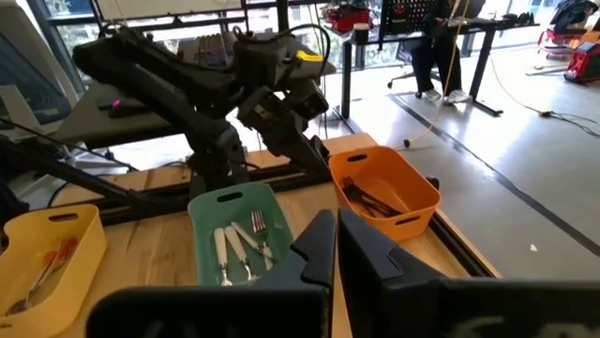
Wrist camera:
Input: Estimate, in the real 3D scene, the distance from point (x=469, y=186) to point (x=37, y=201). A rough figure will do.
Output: ~2.8 metres
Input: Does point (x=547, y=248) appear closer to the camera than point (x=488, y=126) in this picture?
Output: yes
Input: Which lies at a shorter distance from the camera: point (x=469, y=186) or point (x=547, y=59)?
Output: point (x=469, y=186)
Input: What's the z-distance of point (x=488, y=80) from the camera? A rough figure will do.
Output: ~3.4 metres
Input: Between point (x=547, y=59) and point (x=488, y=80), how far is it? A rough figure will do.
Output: ~1.2 metres
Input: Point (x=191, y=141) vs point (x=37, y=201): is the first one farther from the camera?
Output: no
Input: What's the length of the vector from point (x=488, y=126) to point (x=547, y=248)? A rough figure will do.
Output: ~1.4 metres
